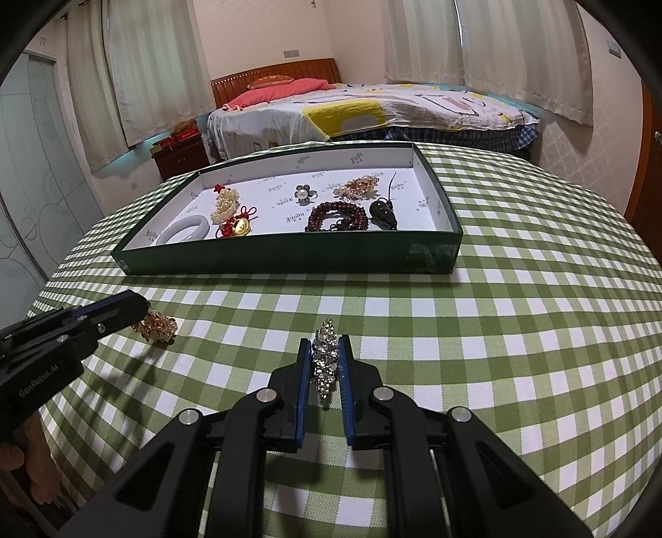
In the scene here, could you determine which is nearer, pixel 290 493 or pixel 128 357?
pixel 290 493

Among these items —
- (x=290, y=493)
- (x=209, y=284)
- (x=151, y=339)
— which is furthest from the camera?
(x=209, y=284)

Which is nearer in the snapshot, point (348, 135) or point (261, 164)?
point (261, 164)

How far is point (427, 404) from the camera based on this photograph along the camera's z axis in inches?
4.06

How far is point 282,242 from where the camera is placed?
0.160 m

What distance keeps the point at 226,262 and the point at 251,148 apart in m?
0.902

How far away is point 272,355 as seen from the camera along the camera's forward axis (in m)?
0.136

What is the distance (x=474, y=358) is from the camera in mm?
113

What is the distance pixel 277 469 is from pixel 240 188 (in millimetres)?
330

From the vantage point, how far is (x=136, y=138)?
1.493 metres

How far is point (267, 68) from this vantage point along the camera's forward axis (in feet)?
5.798

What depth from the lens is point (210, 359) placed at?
0.139 meters

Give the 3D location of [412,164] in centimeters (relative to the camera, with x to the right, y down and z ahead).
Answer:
(11.5, -15.3, 28.5)

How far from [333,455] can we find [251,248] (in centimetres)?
13.5

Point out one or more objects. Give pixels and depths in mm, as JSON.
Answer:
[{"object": "stiff rhinestone brooch", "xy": [324, 358], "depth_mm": 116}]

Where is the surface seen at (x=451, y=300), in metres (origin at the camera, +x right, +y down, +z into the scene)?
(0.080, 0.010, 0.143)

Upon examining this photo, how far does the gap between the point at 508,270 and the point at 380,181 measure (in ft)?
0.573

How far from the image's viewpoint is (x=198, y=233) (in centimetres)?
23.6
